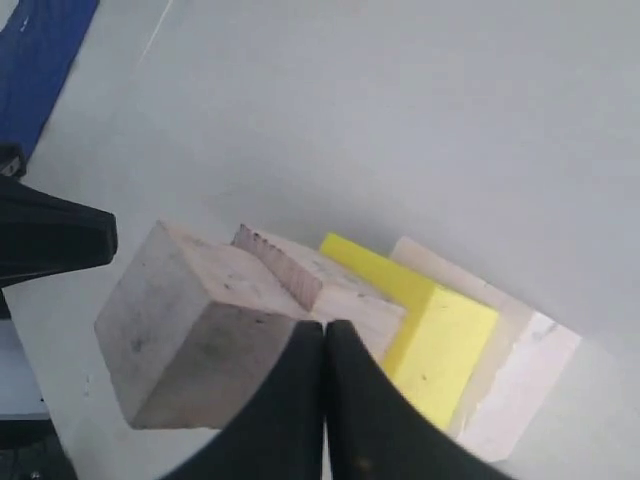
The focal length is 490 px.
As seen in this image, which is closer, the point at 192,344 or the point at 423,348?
the point at 192,344

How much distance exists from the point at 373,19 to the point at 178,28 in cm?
36.6

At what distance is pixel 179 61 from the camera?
67.3cm

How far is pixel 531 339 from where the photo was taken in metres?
0.22

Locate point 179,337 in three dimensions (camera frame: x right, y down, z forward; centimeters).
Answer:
(-3.3, 2.8, 11.8)

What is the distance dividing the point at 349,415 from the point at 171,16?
0.77 meters

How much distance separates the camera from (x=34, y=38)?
1113 millimetres

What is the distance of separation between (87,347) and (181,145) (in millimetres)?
267

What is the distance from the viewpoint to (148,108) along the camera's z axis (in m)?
0.69

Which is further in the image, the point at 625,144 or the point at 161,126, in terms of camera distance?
the point at 161,126

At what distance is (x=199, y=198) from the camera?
21.40 inches

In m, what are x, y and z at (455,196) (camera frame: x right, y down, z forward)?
(0.096, -0.017, 0.347)

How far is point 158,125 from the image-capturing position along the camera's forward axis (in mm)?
656

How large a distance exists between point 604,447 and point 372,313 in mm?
170

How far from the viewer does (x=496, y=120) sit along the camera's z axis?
1.132ft

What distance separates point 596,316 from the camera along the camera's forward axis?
270mm

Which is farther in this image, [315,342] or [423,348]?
[423,348]

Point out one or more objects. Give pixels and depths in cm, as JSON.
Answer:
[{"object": "blue strip", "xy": [40, 55], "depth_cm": 105.0}]
